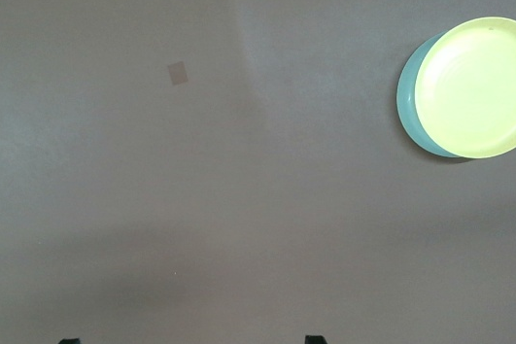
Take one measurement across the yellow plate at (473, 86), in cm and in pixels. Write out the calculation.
Real span ≈ 18.0 cm
Edge pixels: (470, 20), (470, 157)
Span in pixels = 157 - 20 = 137 px
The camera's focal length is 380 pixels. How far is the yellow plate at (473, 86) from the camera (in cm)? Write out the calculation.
Depth = focal length * real span / span in pixels = 380 * 18.0 / 137 = 49.9 cm
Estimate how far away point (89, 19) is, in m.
0.545
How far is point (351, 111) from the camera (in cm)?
54.8
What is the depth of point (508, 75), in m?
0.511
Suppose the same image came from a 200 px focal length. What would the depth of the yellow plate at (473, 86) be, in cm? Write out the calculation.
Depth = focal length * real span / span in pixels = 200 * 18.0 / 137 = 26.3 cm
